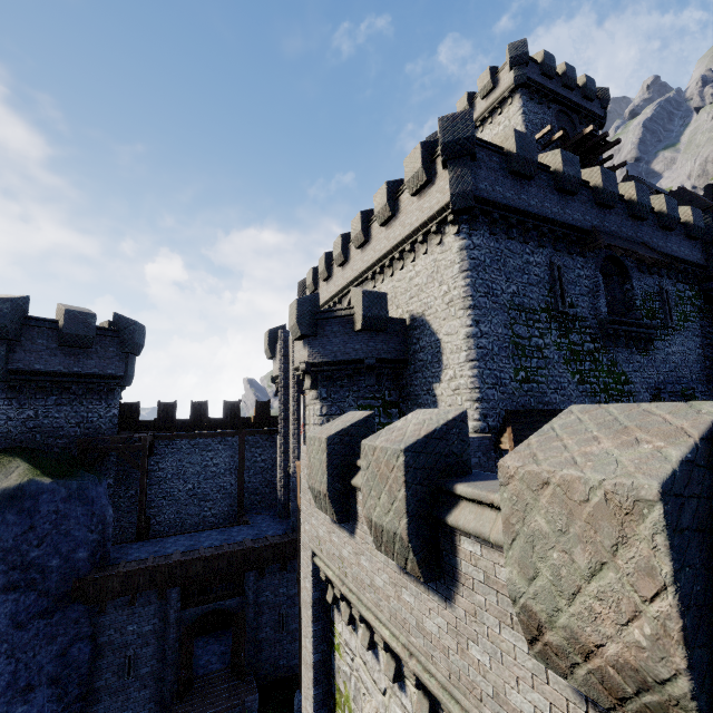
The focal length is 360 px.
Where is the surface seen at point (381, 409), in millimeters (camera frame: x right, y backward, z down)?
(1194, -16984, 2521)

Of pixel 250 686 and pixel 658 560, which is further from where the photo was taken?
pixel 250 686

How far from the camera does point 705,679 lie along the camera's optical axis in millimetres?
2146

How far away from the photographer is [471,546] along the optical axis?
4398mm

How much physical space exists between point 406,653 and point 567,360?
45.9 ft

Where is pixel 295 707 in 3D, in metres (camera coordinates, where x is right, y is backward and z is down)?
(-2.22, -13.04, 12.86)

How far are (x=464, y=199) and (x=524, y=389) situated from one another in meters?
7.91

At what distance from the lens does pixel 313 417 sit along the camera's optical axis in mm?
17781

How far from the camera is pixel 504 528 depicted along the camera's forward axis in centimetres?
334

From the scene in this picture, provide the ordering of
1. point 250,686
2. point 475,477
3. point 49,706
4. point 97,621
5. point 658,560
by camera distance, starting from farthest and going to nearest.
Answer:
point 250,686 > point 97,621 > point 49,706 > point 475,477 > point 658,560

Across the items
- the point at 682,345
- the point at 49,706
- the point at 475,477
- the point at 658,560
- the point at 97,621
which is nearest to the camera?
the point at 658,560

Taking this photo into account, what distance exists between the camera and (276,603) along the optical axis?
54.1 ft

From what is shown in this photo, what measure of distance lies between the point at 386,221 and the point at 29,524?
66.4 ft

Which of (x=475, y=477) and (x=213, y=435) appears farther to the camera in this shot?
(x=213, y=435)

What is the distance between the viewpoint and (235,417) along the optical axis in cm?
2445

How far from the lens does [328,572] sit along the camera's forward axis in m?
8.78

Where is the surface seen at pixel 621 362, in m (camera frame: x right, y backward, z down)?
(13.03, -17.56, 0.30)

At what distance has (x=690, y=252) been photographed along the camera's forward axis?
21750 mm

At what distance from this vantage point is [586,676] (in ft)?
9.11

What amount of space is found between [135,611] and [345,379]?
41.5ft

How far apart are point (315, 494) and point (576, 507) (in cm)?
641

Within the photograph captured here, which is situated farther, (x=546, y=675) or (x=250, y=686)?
(x=250, y=686)

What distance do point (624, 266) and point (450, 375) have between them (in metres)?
12.6
